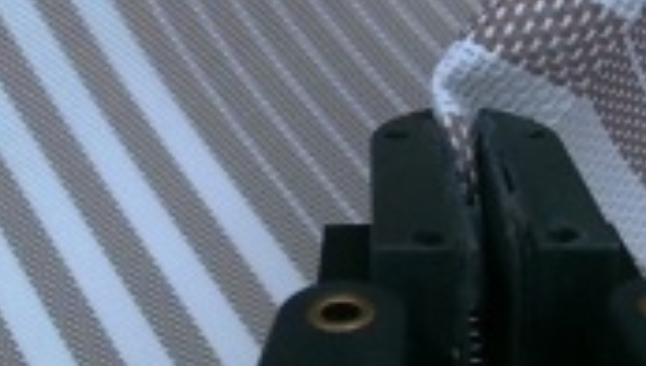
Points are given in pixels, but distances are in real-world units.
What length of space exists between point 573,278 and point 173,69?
22.8cm

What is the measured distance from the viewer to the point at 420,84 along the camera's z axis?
29.1 centimetres

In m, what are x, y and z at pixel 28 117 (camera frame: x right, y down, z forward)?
(-0.098, -0.022, 0.278)

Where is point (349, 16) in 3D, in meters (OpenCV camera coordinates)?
(0.010, -0.062, 0.300)

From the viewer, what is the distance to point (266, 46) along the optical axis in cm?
29.3

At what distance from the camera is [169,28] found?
291mm

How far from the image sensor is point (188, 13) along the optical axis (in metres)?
0.293

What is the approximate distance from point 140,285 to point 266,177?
0.174ft

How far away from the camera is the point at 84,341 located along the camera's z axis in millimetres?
255

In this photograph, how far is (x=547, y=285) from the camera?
8.0 centimetres

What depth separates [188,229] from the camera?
26.9 centimetres

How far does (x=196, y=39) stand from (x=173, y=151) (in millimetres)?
42

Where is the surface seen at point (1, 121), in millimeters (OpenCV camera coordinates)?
(-105, -21, 277)

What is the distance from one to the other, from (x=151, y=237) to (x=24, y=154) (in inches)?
2.01

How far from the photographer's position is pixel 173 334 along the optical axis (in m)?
0.255

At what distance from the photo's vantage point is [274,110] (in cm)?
28.5
